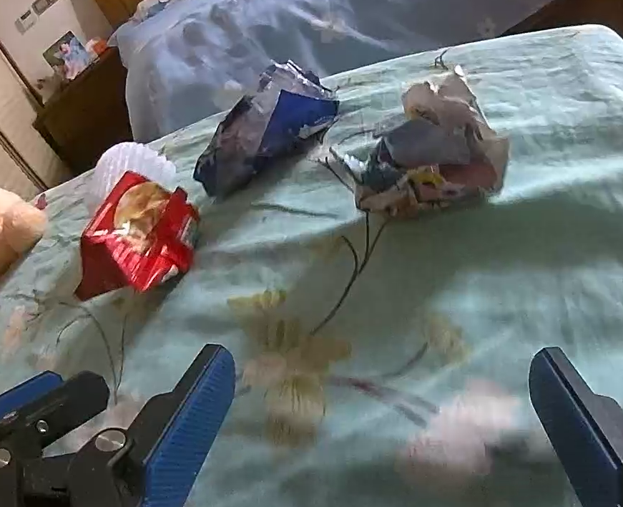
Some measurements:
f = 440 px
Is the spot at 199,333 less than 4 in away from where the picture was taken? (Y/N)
N
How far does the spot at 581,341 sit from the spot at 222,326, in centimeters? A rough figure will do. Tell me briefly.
Measured in 3D, the distance from the spot at 222,326 to the spot at 581,341 is 16 cm.
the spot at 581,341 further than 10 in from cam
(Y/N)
N
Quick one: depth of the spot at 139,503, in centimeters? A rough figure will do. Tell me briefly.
In camera coordinates, the spot at 139,503 has a depth of 7 cm.
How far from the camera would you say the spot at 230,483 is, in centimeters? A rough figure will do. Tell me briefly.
The spot at 230,483 is at a depth of 15 cm.
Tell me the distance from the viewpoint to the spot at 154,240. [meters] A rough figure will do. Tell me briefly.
Measured from the camera, the spot at 154,240 is 0.25 m away.
